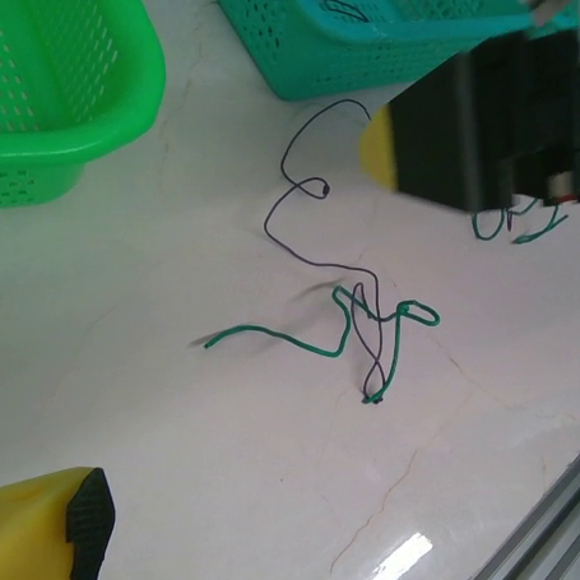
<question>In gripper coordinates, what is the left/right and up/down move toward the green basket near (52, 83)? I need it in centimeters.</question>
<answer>18.4cm to the left, then 6.3cm up.</answer>
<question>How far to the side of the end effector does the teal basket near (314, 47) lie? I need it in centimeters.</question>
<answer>2.8cm to the left.</answer>
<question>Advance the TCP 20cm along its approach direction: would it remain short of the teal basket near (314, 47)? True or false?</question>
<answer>True.</answer>
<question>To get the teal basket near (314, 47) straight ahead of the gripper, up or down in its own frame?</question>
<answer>Up.</answer>
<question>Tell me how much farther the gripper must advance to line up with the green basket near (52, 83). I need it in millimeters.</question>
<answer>260mm.</answer>
